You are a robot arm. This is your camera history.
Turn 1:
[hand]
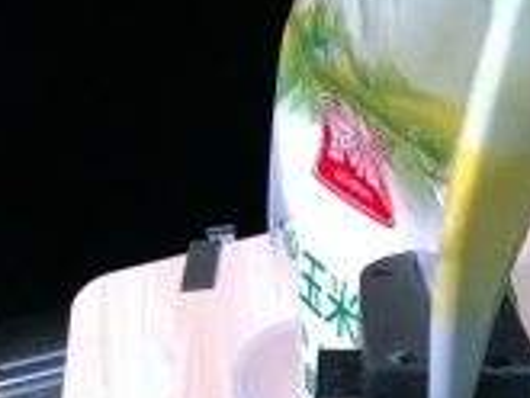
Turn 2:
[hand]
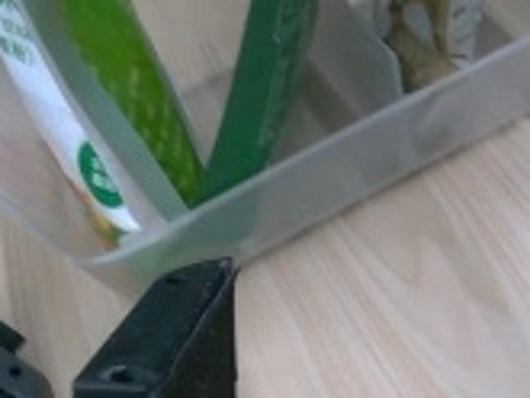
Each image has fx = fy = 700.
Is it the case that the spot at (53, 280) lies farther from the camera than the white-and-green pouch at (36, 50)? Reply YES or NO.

YES

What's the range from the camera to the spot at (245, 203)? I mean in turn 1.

~108.2 cm

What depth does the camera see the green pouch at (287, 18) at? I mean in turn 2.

~21.3 cm

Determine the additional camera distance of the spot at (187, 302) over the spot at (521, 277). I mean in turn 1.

~15.8 cm

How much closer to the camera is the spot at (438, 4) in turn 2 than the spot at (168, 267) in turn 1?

23.4 cm

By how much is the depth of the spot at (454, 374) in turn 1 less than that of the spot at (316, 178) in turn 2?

19.5 cm

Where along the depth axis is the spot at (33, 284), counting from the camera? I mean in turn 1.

~114.6 cm

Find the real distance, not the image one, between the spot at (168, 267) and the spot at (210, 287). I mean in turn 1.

~3.9 cm

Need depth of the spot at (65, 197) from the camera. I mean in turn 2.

~32.0 cm

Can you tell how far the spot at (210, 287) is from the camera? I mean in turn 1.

~45.2 cm

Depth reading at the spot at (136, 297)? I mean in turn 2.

~28.8 cm

